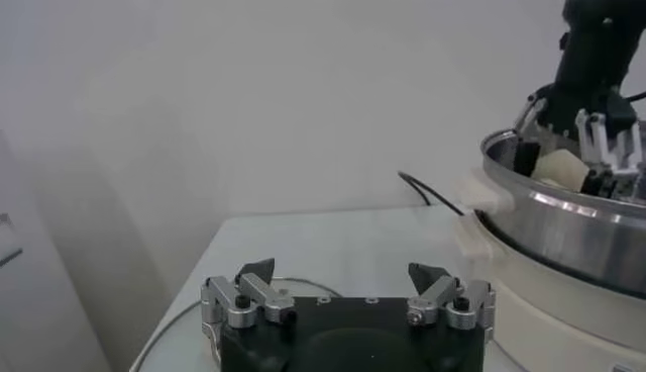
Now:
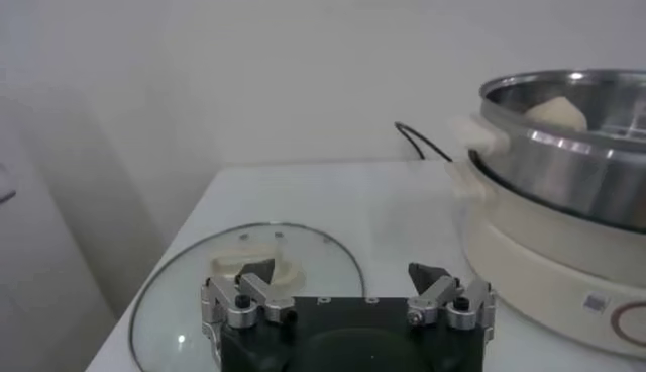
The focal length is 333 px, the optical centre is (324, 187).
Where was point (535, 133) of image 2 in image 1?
[538, 195]
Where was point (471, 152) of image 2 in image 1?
[477, 211]
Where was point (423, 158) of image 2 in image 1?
[429, 204]
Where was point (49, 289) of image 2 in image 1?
[47, 348]
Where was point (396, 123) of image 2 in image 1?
[399, 173]
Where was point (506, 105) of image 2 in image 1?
[507, 162]
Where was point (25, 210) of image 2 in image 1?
[30, 266]
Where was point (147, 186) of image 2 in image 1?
[153, 237]
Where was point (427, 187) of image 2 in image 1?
[433, 236]
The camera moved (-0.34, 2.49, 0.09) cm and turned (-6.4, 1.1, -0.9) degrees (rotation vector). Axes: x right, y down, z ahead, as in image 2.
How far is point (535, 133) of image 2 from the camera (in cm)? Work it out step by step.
Match in image 1: (538, 195)
Lens distortion: small
Corrected for the turn = (538, 195) rotated by (6.4, -1.1, 0.9) degrees = (530, 161)
Parallax in y = 161 - 133 = 28 px
Pixels from centre = 161 - 187 = -26 px
Depth = (focal length · move down - pixels from centre · move ahead) / parallax = (333 · 2.49 - (-26) · 0.09) / 28 = (829.17 - (-2.34)) / 28 = 831.51 / 28 = 29.7 cm
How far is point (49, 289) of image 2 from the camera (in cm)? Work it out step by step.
Match in image 1: (47, 348)
Lens distortion: small
Corrected for the turn = (47, 348) rotated by (6.4, -1.1, 0.9) degrees = (47, 302)
Parallax in y = 302 - 289 = 13 px
Pixels from centre = 302 - 187 = 115 px
Depth = (focal length · move down - pixels from centre · move ahead) / parallax = (333 · 2.49 - 115 · 0.09) / 13 = (829.17 - 10.35) / 13 = 818.82 / 13 = 63.0 cm
